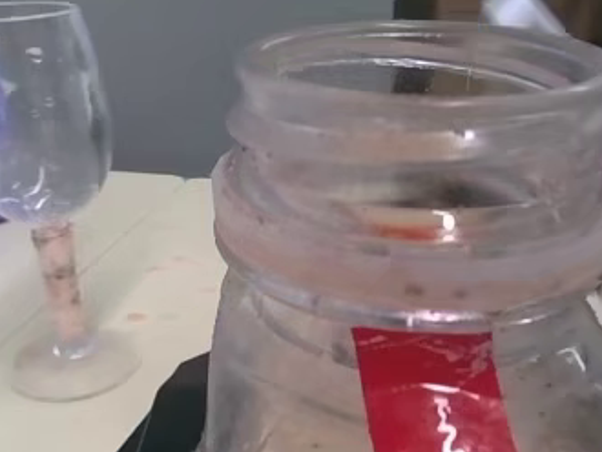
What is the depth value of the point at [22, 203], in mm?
313mm, roughly.

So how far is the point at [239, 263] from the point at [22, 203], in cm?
It's about 27.1cm.

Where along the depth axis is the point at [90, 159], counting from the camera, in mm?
319mm from the camera.

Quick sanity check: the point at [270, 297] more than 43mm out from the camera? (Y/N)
Y

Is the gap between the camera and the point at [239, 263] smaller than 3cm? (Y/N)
N

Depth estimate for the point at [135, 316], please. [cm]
41.4cm from the camera.

